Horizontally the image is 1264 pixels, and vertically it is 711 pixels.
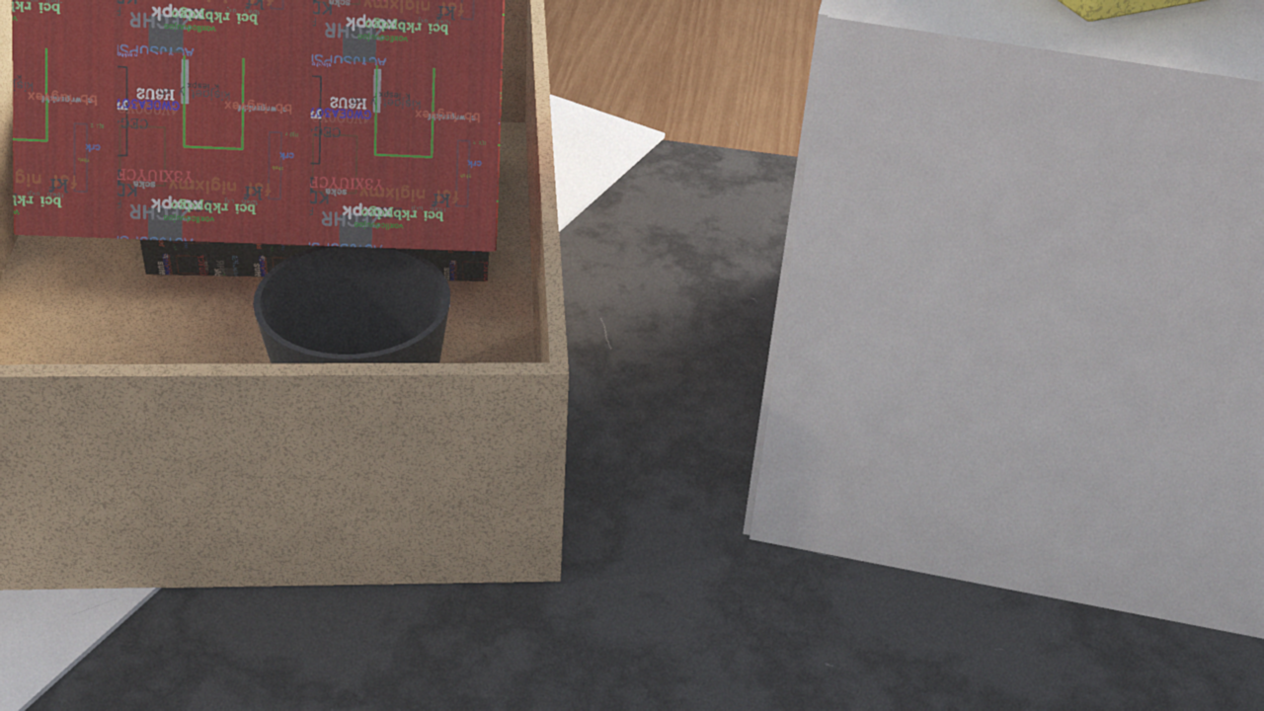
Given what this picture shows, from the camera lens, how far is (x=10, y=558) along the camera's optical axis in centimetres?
65.5

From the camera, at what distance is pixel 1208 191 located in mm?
563

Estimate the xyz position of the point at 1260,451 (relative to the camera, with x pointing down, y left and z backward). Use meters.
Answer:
(0.039, -0.256, -0.629)

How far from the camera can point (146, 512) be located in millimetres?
644

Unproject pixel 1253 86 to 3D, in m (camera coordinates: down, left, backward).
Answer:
(-0.093, -0.215, -0.535)

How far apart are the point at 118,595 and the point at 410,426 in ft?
0.520

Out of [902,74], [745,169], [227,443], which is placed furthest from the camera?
[745,169]

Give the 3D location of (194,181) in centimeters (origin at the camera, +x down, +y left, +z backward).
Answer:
(-7.7, 19.4, -68.3)

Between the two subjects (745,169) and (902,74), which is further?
(745,169)

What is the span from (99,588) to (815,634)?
31.2 cm

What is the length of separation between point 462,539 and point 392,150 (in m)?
0.177

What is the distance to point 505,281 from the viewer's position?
2.807 ft

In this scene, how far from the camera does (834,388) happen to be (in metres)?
0.655

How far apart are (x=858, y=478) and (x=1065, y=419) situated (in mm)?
95

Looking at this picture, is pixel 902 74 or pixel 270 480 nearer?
pixel 902 74

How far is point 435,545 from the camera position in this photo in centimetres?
66.9

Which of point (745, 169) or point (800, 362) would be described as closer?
point (800, 362)

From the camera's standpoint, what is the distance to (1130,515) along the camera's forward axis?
66.4 centimetres

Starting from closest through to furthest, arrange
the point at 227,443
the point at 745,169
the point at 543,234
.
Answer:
the point at 227,443, the point at 543,234, the point at 745,169

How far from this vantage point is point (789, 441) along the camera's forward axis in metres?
0.679

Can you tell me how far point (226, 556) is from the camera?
664 millimetres

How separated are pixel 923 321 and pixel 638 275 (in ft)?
0.918

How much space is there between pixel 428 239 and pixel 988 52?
10.72 inches
